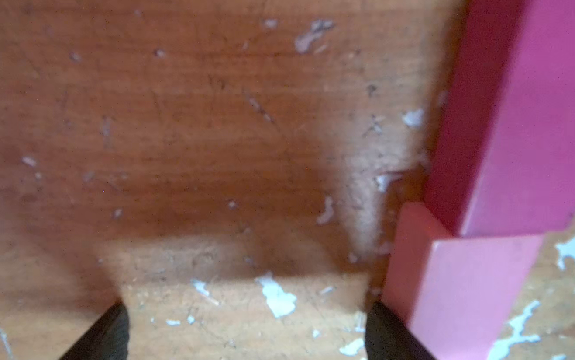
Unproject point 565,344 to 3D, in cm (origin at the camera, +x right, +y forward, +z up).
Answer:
(10.4, 13.4, -5.8)

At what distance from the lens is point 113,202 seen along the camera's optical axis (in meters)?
0.072

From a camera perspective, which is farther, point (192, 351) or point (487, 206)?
point (192, 351)

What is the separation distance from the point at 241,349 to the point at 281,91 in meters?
0.087

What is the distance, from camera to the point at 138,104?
6.1 cm

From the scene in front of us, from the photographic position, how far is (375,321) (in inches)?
3.78

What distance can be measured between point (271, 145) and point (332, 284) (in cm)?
5.0

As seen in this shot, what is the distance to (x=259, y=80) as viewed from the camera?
6.4 cm

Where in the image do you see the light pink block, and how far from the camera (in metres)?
(458, 289), 0.086 metres

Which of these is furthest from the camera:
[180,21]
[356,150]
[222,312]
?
[222,312]

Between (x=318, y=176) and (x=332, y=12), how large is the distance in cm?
3.6

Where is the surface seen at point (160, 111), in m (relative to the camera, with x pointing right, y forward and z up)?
(-0.030, 0.063, 0.015)

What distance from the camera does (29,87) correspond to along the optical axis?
0.181ft

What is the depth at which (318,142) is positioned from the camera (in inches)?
2.91

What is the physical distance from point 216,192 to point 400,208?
5.1cm

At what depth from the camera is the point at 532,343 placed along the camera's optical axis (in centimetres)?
13.0

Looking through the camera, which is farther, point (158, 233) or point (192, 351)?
point (192, 351)

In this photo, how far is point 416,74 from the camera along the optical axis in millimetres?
70
